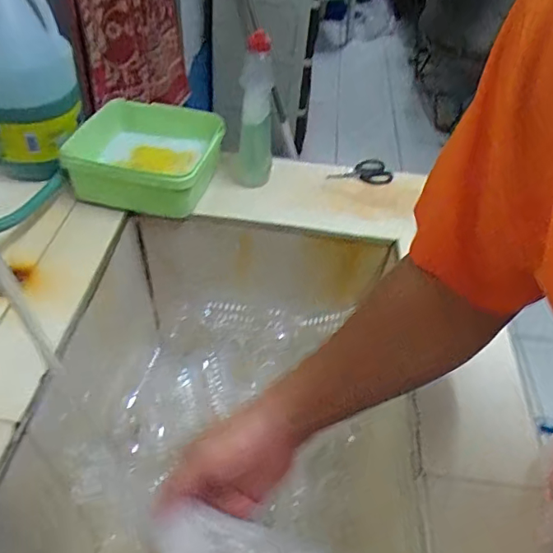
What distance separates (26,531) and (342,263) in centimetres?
64.8

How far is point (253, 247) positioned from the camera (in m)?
0.815

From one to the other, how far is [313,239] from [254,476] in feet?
1.336

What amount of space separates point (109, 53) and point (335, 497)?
42.56 inches

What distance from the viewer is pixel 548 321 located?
0.524 metres

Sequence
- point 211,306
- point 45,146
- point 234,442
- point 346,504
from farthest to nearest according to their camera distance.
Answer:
point 211,306 → point 45,146 → point 346,504 → point 234,442

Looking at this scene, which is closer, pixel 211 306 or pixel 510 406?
pixel 510 406

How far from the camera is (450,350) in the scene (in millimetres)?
450

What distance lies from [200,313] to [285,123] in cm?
183.7

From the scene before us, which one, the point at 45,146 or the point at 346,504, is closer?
the point at 346,504

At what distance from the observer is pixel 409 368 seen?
0.452 metres

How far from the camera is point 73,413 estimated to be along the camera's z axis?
0.764 metres

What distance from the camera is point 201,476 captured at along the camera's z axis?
1.359 ft

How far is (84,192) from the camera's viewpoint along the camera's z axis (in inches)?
28.65

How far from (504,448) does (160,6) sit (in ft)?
5.527

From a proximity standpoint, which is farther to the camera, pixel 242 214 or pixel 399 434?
pixel 242 214

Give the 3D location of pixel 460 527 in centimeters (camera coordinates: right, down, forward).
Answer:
(16.8, 22.8, 46.1)

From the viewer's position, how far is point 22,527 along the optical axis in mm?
788

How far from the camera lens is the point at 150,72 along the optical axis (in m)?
1.599

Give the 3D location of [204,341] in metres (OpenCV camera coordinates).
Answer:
(-0.124, 0.112, 0.869)

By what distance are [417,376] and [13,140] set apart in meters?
0.642

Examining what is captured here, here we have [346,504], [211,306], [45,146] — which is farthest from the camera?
[211,306]

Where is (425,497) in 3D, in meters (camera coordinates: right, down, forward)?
(0.140, 0.209, 0.478)
